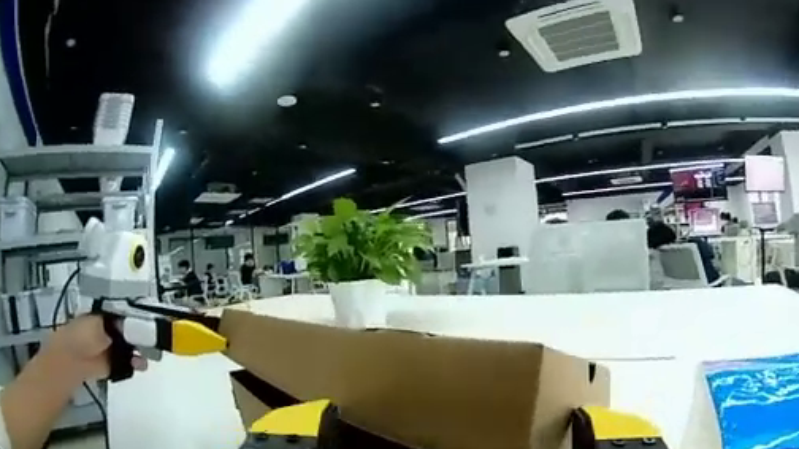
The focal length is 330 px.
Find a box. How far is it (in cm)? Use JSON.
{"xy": [454, 437], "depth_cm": 9.1}
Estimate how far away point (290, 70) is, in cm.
235.0
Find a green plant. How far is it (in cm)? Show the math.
Position in the image: (355, 245)
Opposite edges: (362, 279), (363, 211)
Size in the image = √((363 − 362)² + (279 − 211)²) = 68 px
True size ≈ 16.8 cm
Depth = focal length × true size ÷ size in the image = 330 × 16.8 ÷ 68 = 81.5 cm
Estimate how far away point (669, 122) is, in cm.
378.4
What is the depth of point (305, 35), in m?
1.95
